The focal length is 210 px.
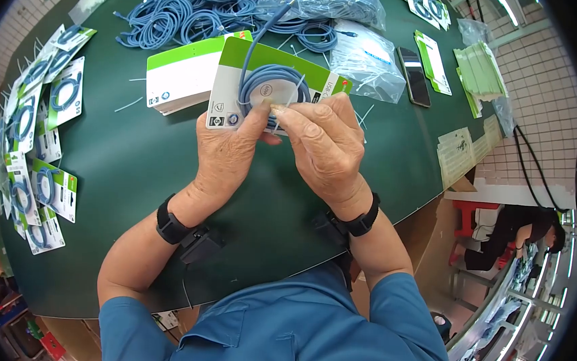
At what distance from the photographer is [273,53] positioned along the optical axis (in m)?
0.19

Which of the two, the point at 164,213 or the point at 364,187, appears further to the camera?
the point at 364,187

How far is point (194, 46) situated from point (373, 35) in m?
0.39

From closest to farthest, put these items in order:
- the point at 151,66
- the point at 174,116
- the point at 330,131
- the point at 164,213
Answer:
the point at 330,131 → the point at 164,213 → the point at 151,66 → the point at 174,116

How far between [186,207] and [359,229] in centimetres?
23.1

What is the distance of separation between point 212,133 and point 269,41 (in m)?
0.27

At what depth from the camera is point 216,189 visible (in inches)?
8.49

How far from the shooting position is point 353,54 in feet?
1.17

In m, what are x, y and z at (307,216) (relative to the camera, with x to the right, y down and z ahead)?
(0.032, 0.059, 0.339)

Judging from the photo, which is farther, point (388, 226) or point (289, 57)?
point (388, 226)

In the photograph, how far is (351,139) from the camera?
0.19 metres

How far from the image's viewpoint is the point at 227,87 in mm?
190

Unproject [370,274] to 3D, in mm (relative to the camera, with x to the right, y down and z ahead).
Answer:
(156, 174, 339)

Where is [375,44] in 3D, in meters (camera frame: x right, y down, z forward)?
(0.189, -0.287, 0.342)

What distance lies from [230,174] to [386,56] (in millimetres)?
380

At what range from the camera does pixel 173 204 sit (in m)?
0.22

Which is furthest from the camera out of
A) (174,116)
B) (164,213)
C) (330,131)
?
(174,116)

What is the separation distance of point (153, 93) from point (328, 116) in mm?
259

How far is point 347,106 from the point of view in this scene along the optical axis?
192 millimetres

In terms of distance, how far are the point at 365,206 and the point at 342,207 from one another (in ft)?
0.13

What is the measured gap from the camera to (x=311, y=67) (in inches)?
8.60

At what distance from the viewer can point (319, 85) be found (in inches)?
9.47
